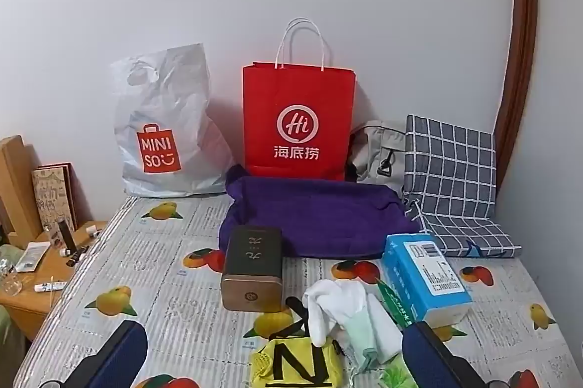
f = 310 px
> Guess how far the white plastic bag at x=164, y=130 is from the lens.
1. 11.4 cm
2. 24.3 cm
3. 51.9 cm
3. 51.9 cm
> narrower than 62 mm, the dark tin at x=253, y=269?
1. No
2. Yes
1. No
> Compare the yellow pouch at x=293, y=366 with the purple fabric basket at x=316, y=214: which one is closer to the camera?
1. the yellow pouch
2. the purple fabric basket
1. the yellow pouch
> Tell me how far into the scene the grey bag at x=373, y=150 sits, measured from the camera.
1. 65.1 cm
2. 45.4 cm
1. 65.1 cm
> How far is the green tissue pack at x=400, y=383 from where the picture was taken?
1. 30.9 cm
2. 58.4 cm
1. 30.9 cm
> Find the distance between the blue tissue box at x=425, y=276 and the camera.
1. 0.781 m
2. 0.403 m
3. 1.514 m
2. 0.403 m
